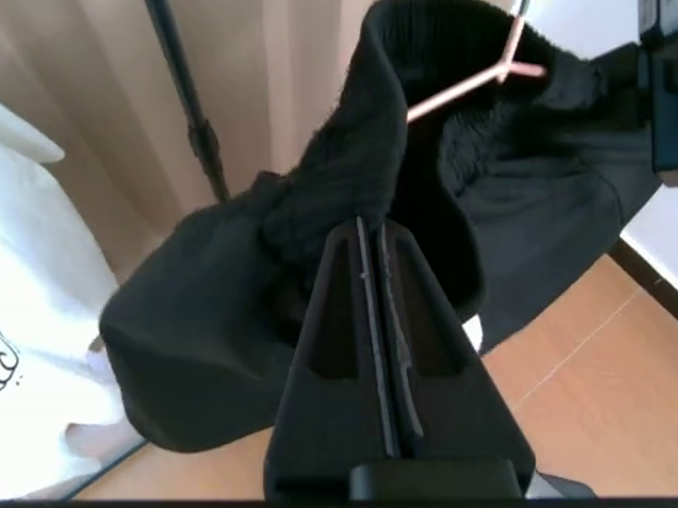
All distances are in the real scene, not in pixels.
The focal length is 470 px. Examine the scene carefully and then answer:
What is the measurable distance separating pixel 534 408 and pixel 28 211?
48.68 inches

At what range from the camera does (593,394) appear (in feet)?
4.24

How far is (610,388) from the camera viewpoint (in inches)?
51.24

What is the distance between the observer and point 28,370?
63.6cm

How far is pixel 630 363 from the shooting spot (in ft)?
4.38

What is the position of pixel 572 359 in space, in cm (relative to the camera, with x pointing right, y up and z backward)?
(65.9, -29.7, -133.9)

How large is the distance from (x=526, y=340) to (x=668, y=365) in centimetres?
40.2

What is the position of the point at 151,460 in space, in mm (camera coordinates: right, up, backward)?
(-485, -535, -1209)

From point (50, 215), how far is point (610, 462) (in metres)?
1.37

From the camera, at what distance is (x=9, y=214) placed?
23.81 inches

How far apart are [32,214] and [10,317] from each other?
16.2cm

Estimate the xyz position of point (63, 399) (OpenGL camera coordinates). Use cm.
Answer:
(-43.6, -23.0, -73.6)

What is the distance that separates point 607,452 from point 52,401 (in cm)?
127.4

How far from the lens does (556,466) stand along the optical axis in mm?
1200

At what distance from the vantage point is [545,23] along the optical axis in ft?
4.30

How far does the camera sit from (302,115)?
101.5cm

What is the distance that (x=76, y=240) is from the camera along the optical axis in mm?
755

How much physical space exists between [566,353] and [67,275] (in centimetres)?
126.2
